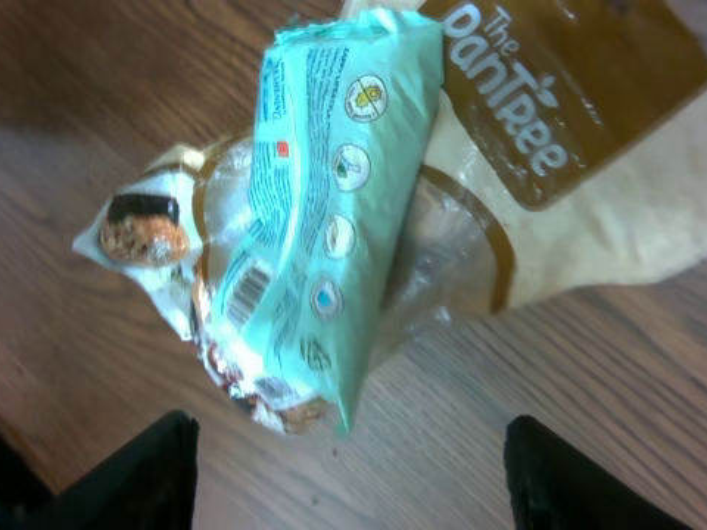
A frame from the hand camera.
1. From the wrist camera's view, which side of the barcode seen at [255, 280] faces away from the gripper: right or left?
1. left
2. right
1
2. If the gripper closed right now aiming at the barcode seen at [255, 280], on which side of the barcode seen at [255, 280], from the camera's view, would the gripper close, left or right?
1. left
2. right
2
